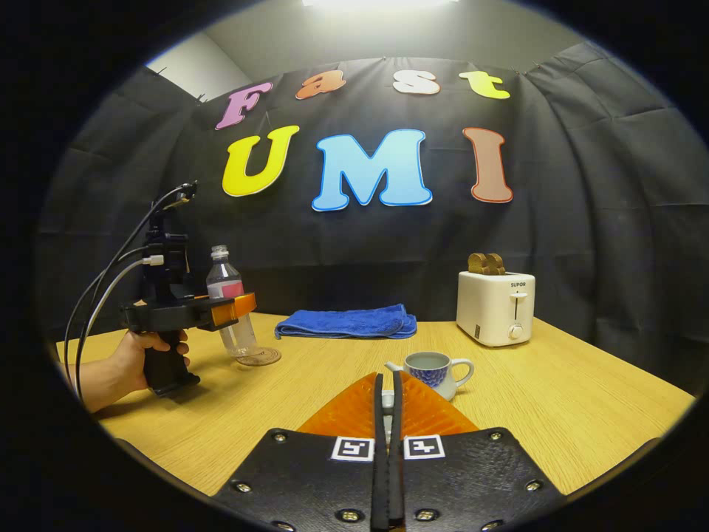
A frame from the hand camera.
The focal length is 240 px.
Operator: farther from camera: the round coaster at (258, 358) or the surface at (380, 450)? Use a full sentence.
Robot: Comparing the round coaster at (258, 358) with the surface at (380, 450), the object at greater depth is the round coaster at (258, 358).
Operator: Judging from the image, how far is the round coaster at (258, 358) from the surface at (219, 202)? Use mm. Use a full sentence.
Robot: The round coaster at (258, 358) and the surface at (219, 202) are 672 millimeters apart.
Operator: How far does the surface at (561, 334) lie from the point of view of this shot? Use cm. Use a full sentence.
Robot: Measured from the camera, the surface at (561, 334) is 37.5 centimeters away.
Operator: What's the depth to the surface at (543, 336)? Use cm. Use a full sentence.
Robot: The surface at (543, 336) sits 39.5 centimeters from the camera.
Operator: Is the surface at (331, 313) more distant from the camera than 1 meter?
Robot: nope
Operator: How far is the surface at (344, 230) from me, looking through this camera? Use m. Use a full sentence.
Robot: In this image, the depth of the surface at (344, 230) is roughly 0.682 meters.
